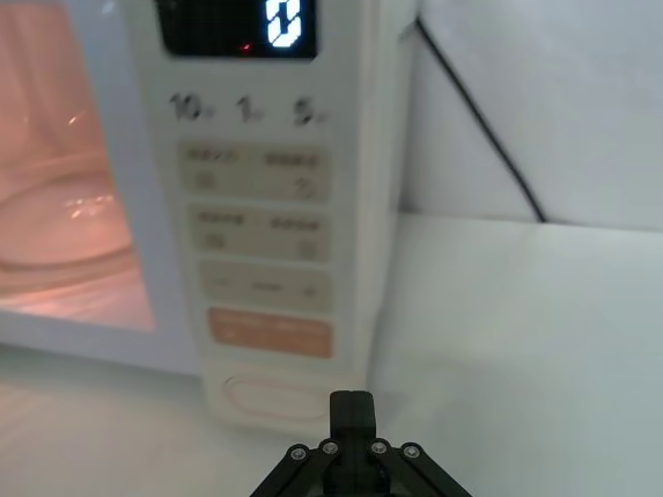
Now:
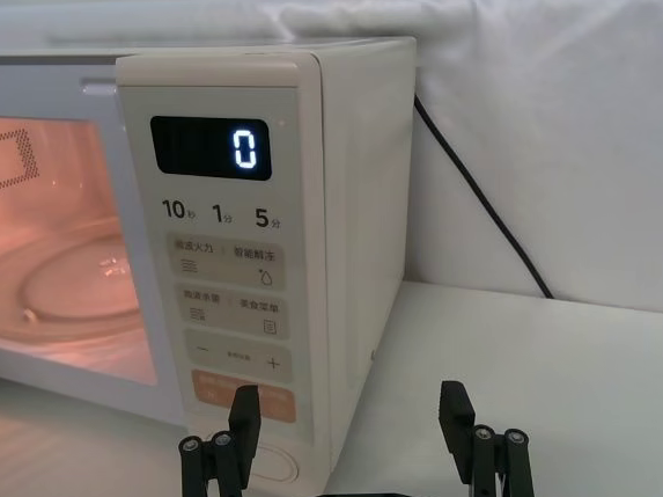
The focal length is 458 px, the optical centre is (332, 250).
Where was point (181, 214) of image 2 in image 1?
[194, 114]
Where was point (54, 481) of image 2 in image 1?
[48, 444]
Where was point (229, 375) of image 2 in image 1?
[253, 311]
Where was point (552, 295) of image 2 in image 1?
[546, 219]
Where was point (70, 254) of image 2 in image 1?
[24, 197]
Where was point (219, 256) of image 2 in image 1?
[245, 166]
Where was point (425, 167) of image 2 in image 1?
[420, 86]
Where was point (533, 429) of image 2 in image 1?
[552, 350]
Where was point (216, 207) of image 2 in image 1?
[243, 102]
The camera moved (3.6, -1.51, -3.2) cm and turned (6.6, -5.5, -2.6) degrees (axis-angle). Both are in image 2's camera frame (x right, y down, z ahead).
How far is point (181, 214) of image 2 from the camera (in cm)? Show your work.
Match in image 1: (194, 114)
Lens distortion: small
Corrected for the turn = (194, 114) rotated by (-6.6, 5.5, 2.6) degrees = (249, 167)
Disparity in x = 249 − 181 = 68 px
Pixels from centre = 249 − 332 = -83 px
Depth = (focal length × move right − pixels from centre × move ahead) ÷ disparity = (458 × 3.6 − (-83) × (-3.2)) ÷ 68 = (1648.8 − 265.6) ÷ 68 = 1383.2 ÷ 68 = 20.3 cm
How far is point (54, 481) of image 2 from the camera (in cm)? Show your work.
Match in image 1: (48, 444)
Lens distortion: small
Corrected for the turn = (48, 444) rotated by (-6.6, 5.5, 2.6) degrees = (83, 484)
Disparity in x = 83 − 54 = 29 px
Pixels from centre = 83 − 332 = -249 px
Depth = (focal length × move right − pixels from centre × move ahead) ÷ disparity = (458 × 3.6 − (-249) × (-3.2)) ÷ 29 = (1648.8 − 796.8) ÷ 29 = 852 ÷ 29 = 29.4 cm
